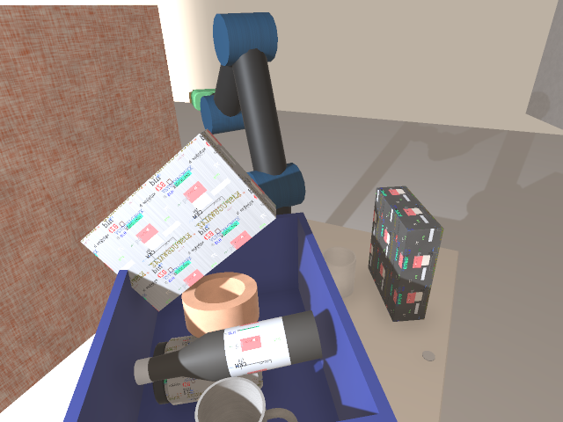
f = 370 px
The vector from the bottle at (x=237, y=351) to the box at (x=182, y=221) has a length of 19.0 centimeters.
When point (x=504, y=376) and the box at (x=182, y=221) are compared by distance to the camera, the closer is the box at (x=182, y=221).
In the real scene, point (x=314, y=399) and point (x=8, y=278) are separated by 62.4 centimeters, point to point.
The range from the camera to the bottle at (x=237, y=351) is 44.1 centimeters.
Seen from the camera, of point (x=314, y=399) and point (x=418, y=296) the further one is point (x=418, y=296).
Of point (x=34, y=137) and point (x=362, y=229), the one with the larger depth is point (x=362, y=229).
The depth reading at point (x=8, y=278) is 71.1 centimeters.
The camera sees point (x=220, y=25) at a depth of 69.6 centimeters.
